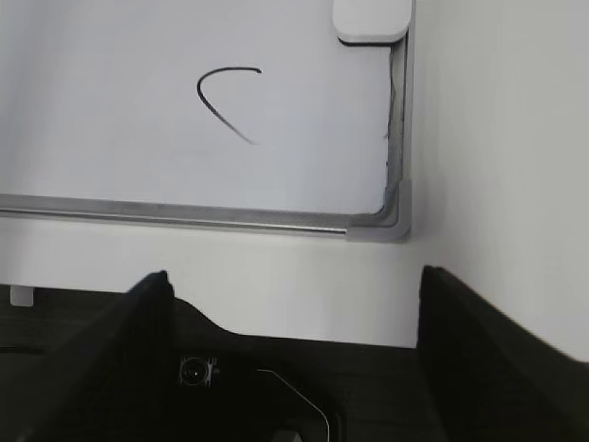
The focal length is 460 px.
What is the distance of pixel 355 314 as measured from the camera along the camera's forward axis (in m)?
0.339

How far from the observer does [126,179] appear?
1.255 ft

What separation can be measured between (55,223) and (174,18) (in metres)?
0.206

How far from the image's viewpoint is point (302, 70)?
15.12 inches

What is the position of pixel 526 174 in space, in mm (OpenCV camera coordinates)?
(173, -34, 346)

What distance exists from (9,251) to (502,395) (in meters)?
0.409

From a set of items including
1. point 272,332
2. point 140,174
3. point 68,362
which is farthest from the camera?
point 140,174

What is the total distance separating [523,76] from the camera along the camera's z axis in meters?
0.364

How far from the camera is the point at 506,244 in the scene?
0.337 meters

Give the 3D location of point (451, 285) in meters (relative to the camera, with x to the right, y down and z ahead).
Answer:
(0.036, 0.014, 0.106)

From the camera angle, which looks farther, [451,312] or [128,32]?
[128,32]

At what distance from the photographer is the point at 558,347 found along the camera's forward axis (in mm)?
318

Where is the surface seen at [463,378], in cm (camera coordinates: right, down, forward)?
(3.3, 3.1, 9.4)

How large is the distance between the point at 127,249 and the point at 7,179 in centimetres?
12.8

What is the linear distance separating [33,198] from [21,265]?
2.16 inches

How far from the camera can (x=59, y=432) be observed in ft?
0.220

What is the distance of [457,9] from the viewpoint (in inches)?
15.18

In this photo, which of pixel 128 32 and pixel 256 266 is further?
pixel 128 32

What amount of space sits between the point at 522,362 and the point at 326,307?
0.884 feet

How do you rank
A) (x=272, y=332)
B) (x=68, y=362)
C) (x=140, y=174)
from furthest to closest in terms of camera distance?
(x=140, y=174), (x=272, y=332), (x=68, y=362)

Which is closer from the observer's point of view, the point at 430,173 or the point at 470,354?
the point at 470,354

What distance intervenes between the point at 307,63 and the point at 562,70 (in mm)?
201

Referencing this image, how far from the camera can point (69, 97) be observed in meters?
0.409
